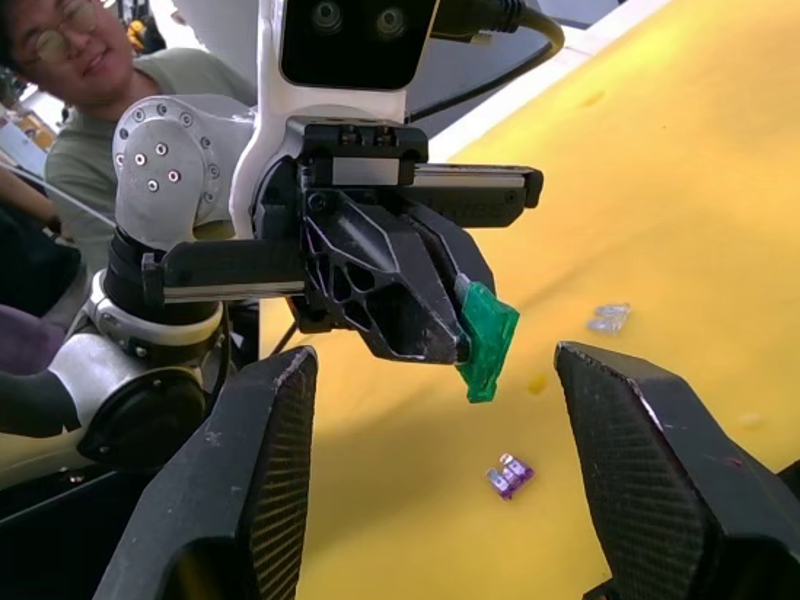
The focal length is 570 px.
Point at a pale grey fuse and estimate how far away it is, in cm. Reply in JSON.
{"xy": [609, 319], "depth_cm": 31.6}
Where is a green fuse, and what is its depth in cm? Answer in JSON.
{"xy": [487, 342], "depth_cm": 10.0}
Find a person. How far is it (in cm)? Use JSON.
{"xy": [22, 54], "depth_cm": 83.8}
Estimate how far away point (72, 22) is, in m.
0.836
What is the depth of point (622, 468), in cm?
7.5
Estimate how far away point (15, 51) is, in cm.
83.6
